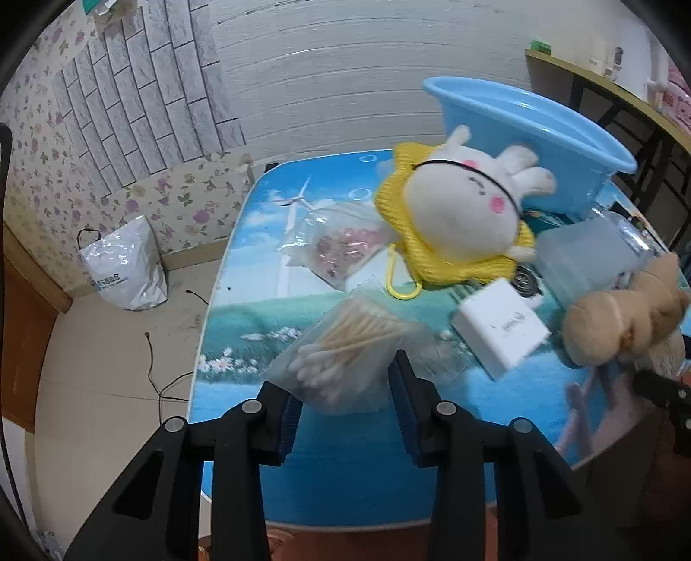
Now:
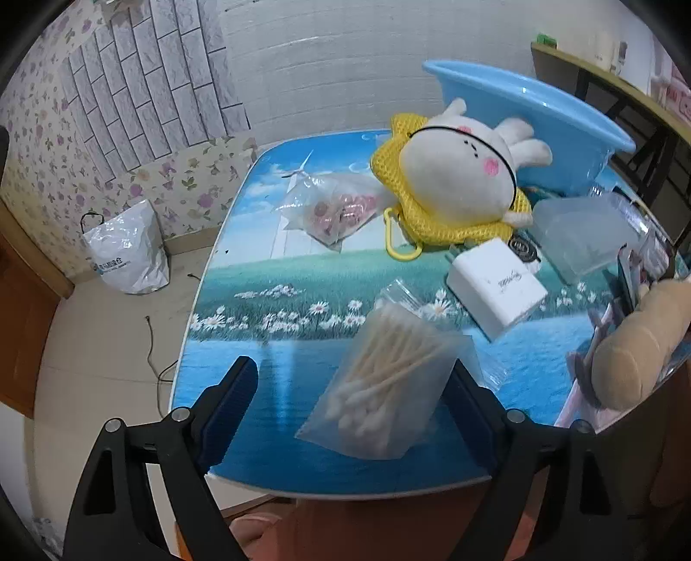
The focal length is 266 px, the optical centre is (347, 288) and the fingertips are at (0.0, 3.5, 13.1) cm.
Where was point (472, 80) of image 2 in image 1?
[474, 104]
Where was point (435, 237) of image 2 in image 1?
[438, 276]
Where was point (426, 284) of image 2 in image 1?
[430, 324]
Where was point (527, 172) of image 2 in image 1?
[531, 199]
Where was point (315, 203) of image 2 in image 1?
[318, 239]
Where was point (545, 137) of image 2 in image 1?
[548, 164]
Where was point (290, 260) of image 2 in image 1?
[294, 300]
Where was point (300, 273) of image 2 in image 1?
[306, 315]
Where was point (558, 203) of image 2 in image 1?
[561, 233]
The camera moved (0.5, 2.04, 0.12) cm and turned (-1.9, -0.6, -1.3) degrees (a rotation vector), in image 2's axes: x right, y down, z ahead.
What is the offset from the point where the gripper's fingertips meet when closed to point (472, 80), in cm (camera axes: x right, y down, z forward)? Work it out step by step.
Match in image 1: (474, 104)
Lens distortion: too large to triangulate
Depth ~ 14.0 cm
Right of the camera ~ 9.7 cm
Down from the camera ~ -16.1 cm
From the fingertips = (right, down, depth) - fingertips = (9.7, -16.1, 14.0) - (0.0, 3.5, 13.1) = (9.7, -19.6, 0.9) cm
Between the fingers? no
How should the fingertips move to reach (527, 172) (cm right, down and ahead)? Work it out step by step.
Match in image 1: (531, 199)
Lens distortion: too large to triangulate
Depth ~ 18.7 cm
Right of the camera ~ 16.8 cm
Down from the camera ~ -10.7 cm
From the fingertips = (right, down, depth) - fingertips = (16.8, -10.7, 18.7) - (0.0, 3.5, 13.1) = (16.8, -14.2, 5.6) cm
Between the fingers? no
